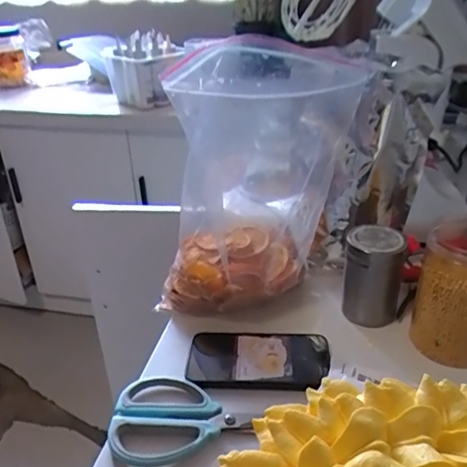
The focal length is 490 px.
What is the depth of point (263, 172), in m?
0.49
